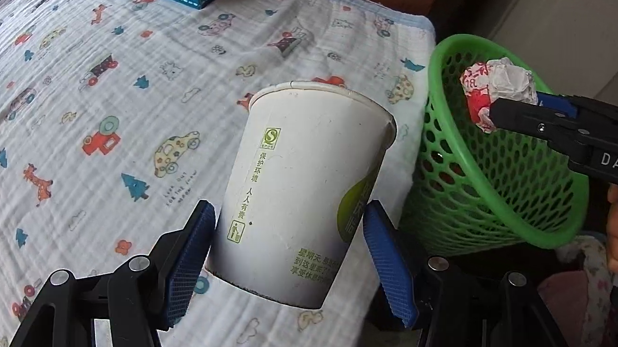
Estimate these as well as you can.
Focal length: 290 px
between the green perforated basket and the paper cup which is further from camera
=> The green perforated basket
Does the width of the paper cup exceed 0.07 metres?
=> No
